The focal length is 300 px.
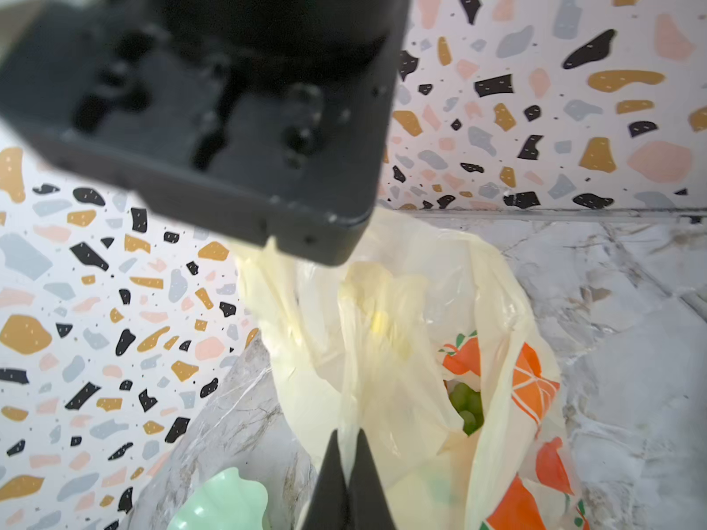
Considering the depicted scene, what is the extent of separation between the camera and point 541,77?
388 millimetres

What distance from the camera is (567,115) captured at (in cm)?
40.1

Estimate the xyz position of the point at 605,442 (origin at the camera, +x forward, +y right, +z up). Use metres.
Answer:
(0.276, 0.234, -0.155)

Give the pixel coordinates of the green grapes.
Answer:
(466, 408)

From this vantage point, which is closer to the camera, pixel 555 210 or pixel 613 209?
pixel 613 209

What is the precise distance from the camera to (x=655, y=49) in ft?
1.039

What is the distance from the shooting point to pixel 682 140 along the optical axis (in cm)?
35.1

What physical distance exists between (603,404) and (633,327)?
0.292ft

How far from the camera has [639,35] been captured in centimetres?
31.6

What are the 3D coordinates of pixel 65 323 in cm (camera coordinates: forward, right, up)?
(49.6, -49.7, -9.6)

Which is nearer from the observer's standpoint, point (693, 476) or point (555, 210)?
point (693, 476)

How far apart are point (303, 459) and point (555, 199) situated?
1.781 ft

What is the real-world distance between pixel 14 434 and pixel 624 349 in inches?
34.26

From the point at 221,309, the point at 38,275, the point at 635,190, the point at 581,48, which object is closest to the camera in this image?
the point at 581,48

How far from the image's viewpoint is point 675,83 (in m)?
0.324

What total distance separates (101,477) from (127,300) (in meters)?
0.325

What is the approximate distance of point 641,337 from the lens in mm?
312

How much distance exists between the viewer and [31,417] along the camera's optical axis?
0.475 m
